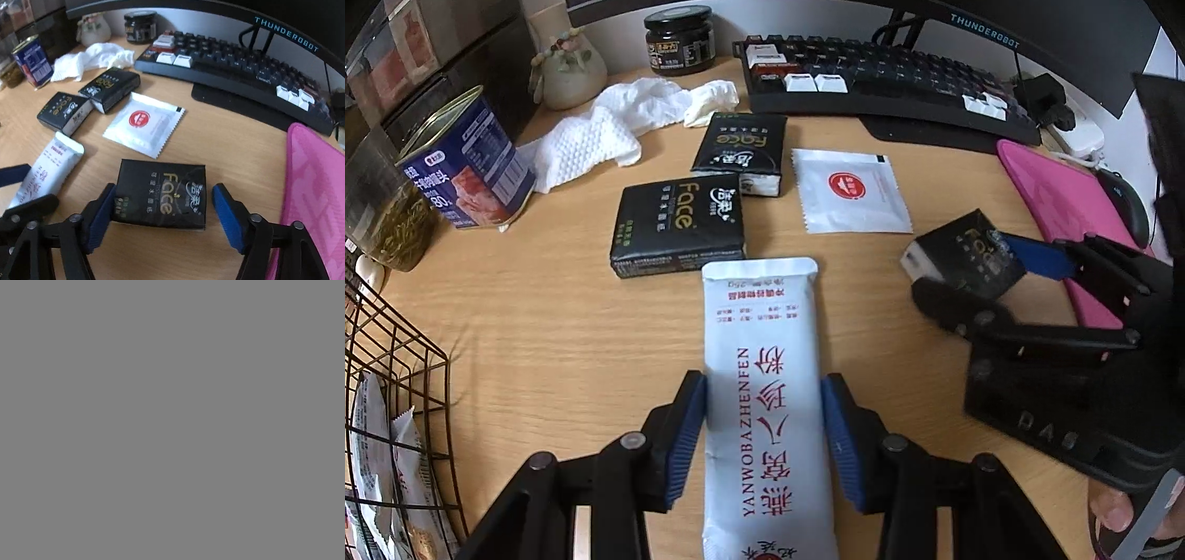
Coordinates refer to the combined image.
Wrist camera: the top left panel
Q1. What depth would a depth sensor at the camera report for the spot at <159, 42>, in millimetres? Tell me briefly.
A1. Roughly 212 mm.

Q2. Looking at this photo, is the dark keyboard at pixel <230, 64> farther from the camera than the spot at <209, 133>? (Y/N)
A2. Y

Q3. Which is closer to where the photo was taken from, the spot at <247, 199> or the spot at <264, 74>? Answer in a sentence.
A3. The spot at <247, 199> is closer.

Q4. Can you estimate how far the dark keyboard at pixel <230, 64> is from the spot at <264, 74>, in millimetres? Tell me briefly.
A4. About 50 mm apart.

